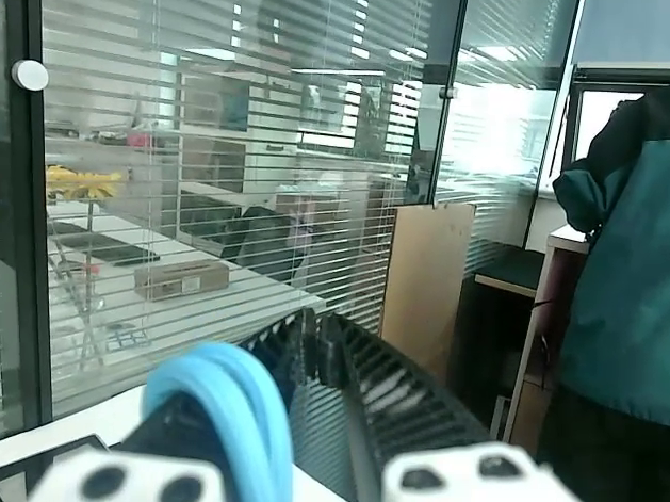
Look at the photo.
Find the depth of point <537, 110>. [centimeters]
That's 156.0 cm.
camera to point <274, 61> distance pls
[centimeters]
Its depth is about 75.3 cm.
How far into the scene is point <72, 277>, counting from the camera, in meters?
Looks like 0.626 m.
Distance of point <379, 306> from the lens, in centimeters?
I'd estimate 114.6 cm.
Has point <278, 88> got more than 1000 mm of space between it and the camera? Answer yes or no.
no
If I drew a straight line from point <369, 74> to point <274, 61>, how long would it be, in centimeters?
Estimated: 23.8 cm.
